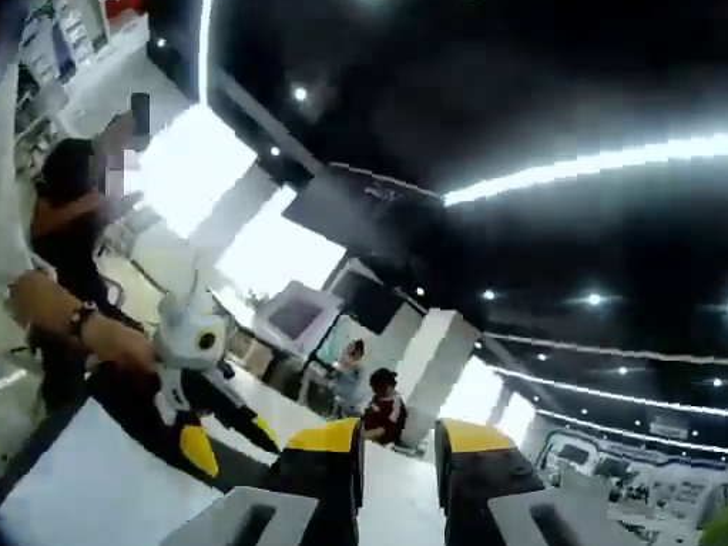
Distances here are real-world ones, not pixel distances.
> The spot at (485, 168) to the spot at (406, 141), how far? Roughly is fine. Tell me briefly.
I'd say 0.8 m.
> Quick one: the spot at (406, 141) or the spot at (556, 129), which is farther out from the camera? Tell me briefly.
The spot at (406, 141).
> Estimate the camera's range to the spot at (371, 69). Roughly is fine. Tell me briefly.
Approximately 2.2 m.
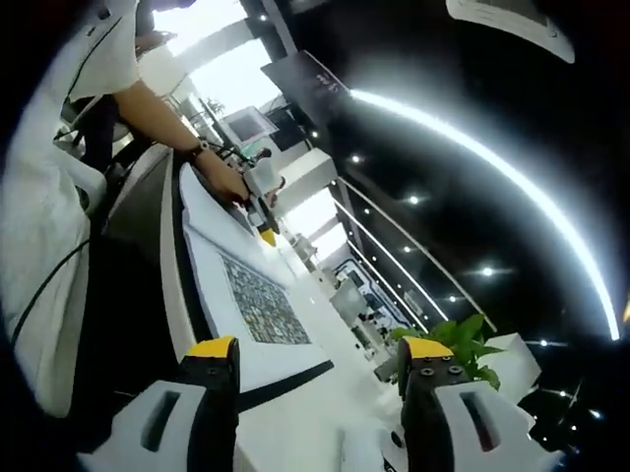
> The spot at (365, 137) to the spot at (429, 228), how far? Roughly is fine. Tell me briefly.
I'd say 2.0 m.
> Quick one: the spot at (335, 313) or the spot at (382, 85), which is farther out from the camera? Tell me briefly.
The spot at (382, 85).
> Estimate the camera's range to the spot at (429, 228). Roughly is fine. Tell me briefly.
Approximately 3.5 m.
